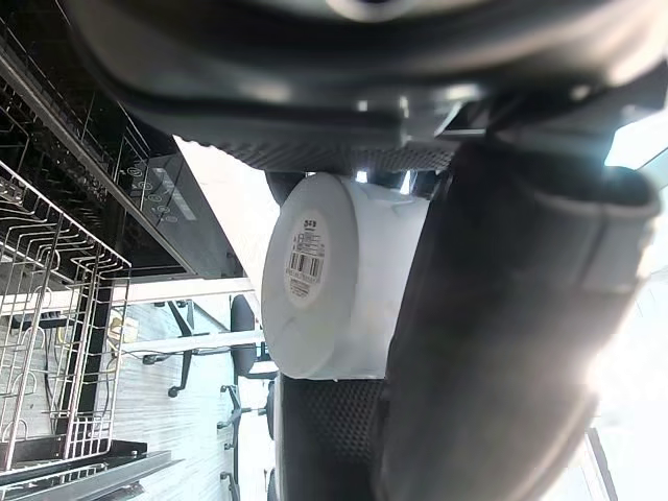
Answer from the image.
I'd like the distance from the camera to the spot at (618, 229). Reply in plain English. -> In camera coordinates, the spot at (618, 229) has a depth of 45mm.
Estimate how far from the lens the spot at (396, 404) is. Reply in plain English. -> The distance from the camera to the spot at (396, 404) is 62mm.
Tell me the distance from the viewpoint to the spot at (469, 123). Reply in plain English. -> From where the picture was taken, the spot at (469, 123) is about 53mm away.
